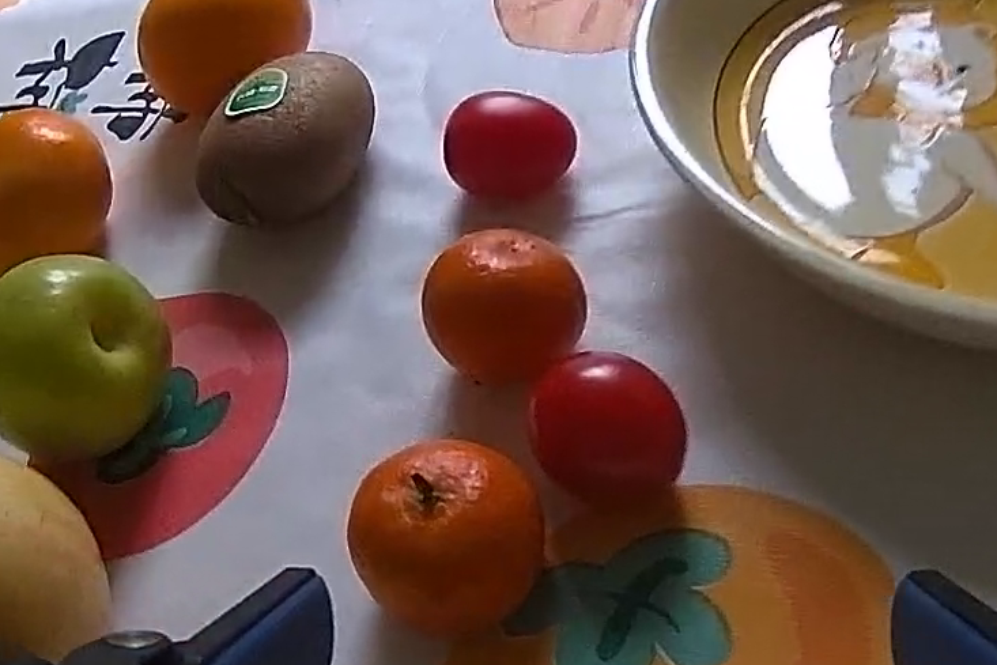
Which of these is tinier in real life, the red tomato at pixel column 608, row 431 or the green apple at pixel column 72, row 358?
a. the red tomato
b. the green apple
a. the red tomato
The orange at pixel column 503, row 297 stays put; if you carried the green apple there, would you move it right or left across the image?
a. left
b. right
b. right
In the picture, does the path from the orange at pixel column 503, row 297 to the red tomato at pixel column 608, row 431 go down or up?
a. up
b. down
b. down
